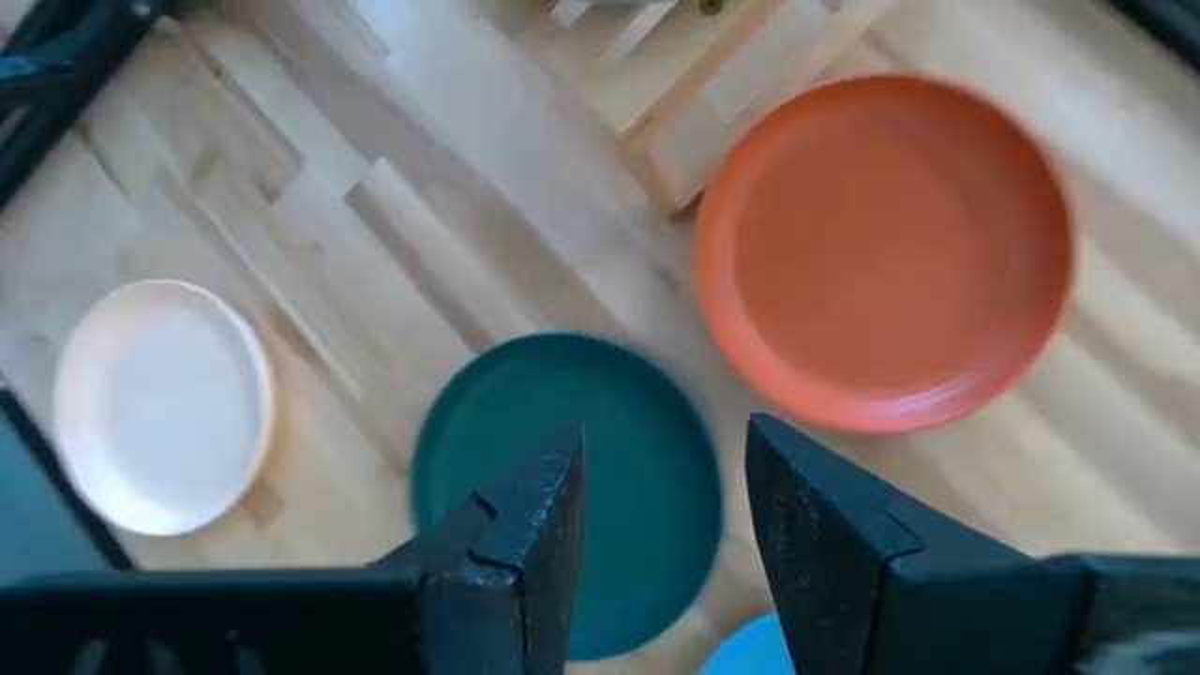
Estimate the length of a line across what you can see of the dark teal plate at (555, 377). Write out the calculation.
Actual size ≈ 19.5 cm
Opposite edges: (454, 377), (700, 586)
Size in pixels = √((700 − 454)² + (586 − 377)²) = 323 px
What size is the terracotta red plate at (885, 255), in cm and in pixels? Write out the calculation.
Actual size ≈ 19.5 cm
Opposite edges: (696, 253), (1071, 253)
Size in pixels = 1071 − 696 = 375 px
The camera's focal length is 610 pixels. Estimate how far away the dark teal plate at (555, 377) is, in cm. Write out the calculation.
Depth = focal length × actual size ÷ size in pixels = 610 × 19.5 ÷ 323 = 36.8 cm
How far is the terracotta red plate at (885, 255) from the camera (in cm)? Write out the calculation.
Depth = focal length × actual size ÷ size in pixels = 610 × 19.5 ÷ 375 = 31.7 cm
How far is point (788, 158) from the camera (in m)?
0.355
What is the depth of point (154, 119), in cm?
47.3
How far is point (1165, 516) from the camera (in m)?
0.327
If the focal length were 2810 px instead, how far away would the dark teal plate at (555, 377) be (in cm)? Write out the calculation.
Depth = focal length × actual size ÷ size in pixels = 2810 × 19.5 ÷ 323 = 169.6 cm
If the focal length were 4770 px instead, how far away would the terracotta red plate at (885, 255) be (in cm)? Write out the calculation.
Depth = focal length × actual size ÷ size in pixels = 4770 × 19.5 ÷ 375 = 248.0 cm
